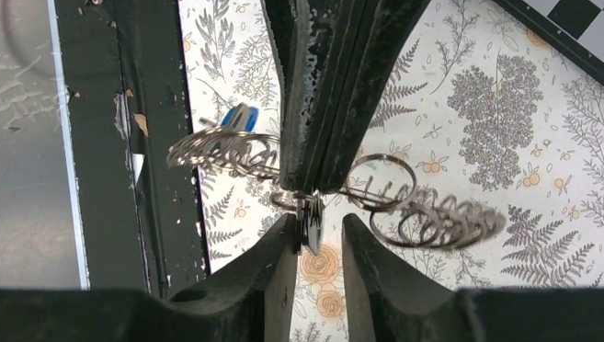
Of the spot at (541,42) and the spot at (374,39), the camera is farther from the spot at (541,42).
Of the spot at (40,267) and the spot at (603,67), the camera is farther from the spot at (40,267).
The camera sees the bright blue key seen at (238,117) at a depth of 39 centimetres.
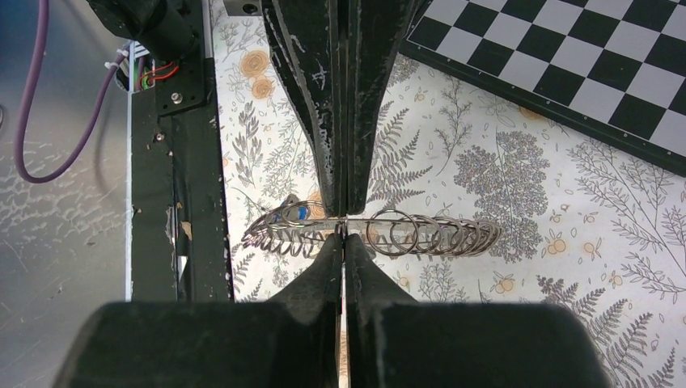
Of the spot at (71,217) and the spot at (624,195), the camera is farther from the spot at (71,217).
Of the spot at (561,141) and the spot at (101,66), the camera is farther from the spot at (101,66).
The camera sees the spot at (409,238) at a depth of 35 centimetres.
